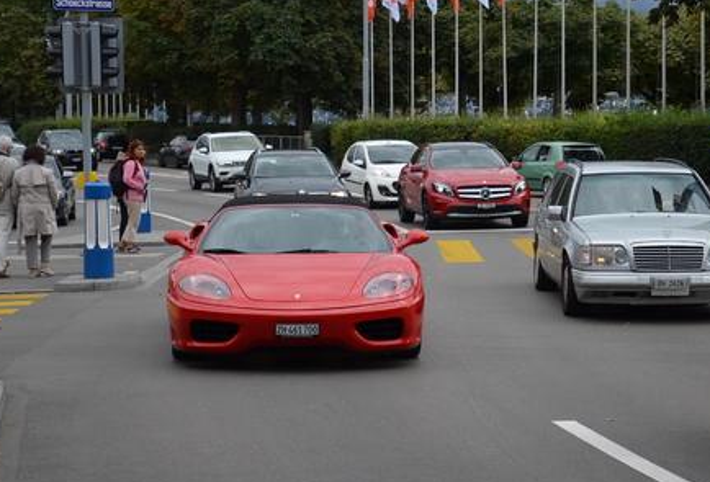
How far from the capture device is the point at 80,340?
1304 cm

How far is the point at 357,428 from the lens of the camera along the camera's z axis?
28.4ft

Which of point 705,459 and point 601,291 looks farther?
point 601,291

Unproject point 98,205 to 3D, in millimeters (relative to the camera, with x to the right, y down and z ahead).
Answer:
(-3011, -424, 17224)

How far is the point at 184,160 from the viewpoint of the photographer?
70.4 meters

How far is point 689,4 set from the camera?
38.5 metres

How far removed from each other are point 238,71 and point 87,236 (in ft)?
180

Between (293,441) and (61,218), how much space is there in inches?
965

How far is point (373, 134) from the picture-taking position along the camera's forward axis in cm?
5575

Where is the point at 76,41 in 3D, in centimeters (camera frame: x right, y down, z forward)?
(-336, -241, 1768)

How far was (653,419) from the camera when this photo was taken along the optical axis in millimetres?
8919

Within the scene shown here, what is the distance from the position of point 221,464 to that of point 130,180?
634 inches

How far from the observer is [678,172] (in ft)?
50.5

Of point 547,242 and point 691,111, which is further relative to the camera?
point 691,111

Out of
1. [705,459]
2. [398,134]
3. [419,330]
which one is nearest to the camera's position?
[705,459]

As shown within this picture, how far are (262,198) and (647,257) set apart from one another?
372 centimetres

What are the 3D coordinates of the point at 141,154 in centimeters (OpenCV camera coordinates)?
(-349, -142, 2391)

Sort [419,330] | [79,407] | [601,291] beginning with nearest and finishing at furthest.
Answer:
[79,407]
[419,330]
[601,291]

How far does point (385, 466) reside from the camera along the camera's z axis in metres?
7.55

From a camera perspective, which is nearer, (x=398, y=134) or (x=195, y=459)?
(x=195, y=459)

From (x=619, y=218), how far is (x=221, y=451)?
299 inches

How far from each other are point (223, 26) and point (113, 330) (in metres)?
57.3

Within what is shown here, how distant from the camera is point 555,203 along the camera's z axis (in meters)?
16.4
